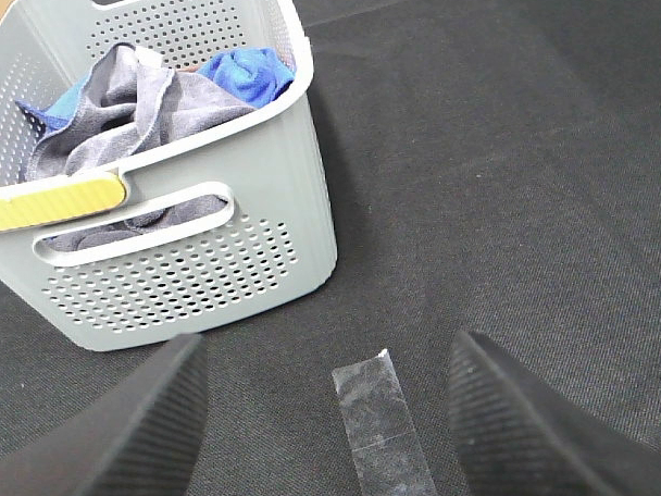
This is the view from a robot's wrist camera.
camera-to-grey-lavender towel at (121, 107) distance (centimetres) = 46.1
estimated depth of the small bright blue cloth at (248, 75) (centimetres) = 50.4
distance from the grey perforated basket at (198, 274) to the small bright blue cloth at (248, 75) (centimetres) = 21.8
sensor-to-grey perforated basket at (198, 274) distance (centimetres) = 38.6
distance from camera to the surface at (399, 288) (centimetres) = 44.1
